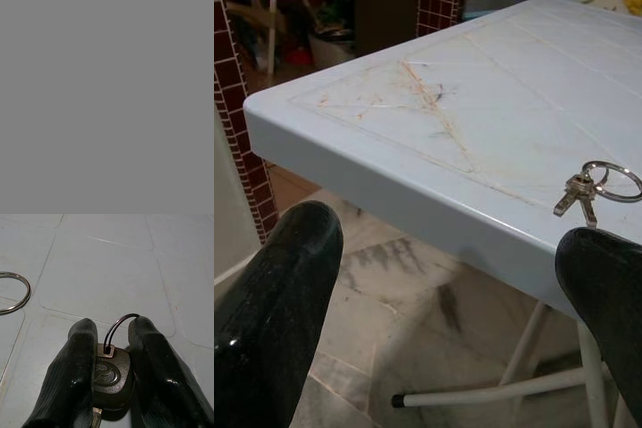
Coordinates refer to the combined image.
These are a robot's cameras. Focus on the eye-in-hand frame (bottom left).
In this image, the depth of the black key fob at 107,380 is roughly 8.8 cm.
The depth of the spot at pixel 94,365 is 7.1 cm.
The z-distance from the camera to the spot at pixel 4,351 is 10.5 cm.
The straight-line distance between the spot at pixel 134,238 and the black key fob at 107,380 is 18.9 cm.
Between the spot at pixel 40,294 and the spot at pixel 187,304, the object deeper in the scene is the spot at pixel 187,304.
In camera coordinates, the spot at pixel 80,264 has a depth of 17.0 cm.
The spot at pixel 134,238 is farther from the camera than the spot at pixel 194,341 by 8.4 cm.
